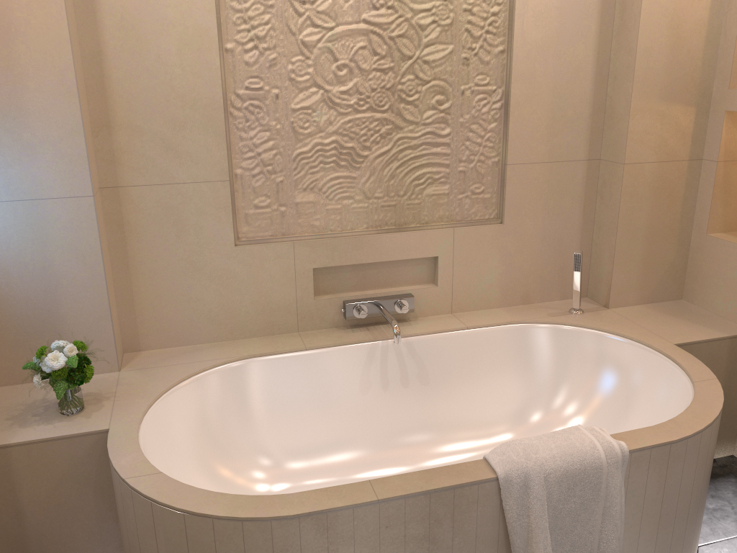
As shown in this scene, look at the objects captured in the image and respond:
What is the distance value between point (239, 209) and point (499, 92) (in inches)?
42.4

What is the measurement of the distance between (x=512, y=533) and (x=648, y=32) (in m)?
1.83

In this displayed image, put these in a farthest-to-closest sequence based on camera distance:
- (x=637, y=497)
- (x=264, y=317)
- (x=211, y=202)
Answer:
1. (x=264, y=317)
2. (x=211, y=202)
3. (x=637, y=497)

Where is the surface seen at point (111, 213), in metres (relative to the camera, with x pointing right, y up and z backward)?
(-0.86, 0.21, -2.15)

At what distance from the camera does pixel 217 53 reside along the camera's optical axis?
2.10 metres

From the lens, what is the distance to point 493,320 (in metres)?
2.55

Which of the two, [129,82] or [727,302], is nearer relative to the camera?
[129,82]

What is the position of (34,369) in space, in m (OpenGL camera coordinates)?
(-0.95, -0.27, -1.82)

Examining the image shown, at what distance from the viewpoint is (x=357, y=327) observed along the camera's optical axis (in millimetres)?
2508

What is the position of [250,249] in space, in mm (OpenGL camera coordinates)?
(-428, 98, -2320)

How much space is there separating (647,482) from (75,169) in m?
1.88

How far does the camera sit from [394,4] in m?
2.23

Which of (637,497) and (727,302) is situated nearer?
(637,497)

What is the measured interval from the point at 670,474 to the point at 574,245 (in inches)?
45.9

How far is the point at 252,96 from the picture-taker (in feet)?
7.19

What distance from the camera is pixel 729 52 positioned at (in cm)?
240

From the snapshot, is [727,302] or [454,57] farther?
[727,302]

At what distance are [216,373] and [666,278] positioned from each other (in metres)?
1.88

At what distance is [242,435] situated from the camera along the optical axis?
223cm

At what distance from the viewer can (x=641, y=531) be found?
1.79m

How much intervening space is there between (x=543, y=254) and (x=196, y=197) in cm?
142

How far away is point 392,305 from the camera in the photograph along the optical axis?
98.4 inches

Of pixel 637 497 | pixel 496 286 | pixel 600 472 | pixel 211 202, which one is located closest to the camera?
pixel 600 472
